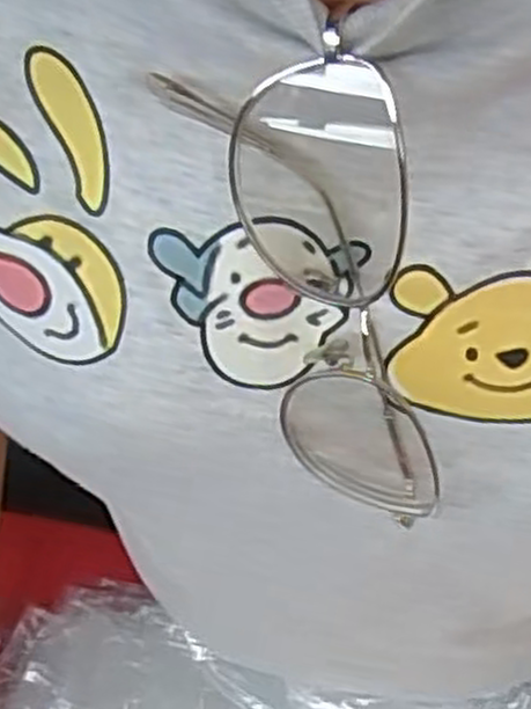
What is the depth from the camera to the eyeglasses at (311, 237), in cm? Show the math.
Edge pixels: (268, 77), (430, 514)
Actual size across the view ~ 11.6 cm
Size in pixels = sqrt((430 - 268)**2 + (514 - 77)**2) = 466 px
Focal length ~ 880 px
Distance = focal length * actual size / size in pixels = 880 * 11.6 / 466 = 21.9 cm
